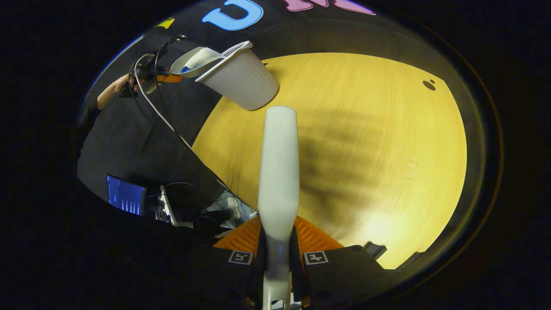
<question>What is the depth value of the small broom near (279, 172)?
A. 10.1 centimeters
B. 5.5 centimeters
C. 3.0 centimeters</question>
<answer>A</answer>
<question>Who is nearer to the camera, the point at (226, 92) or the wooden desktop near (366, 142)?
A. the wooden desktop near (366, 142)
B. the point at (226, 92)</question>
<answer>A</answer>
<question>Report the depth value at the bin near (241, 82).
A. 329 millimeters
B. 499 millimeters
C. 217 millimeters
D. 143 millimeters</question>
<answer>A</answer>
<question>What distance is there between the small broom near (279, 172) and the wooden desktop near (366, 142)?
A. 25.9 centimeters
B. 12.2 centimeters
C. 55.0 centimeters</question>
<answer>A</answer>
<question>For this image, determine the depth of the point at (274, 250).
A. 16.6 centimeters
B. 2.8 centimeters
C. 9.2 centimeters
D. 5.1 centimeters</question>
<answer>C</answer>
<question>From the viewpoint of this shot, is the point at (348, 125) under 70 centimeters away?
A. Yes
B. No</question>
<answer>A</answer>
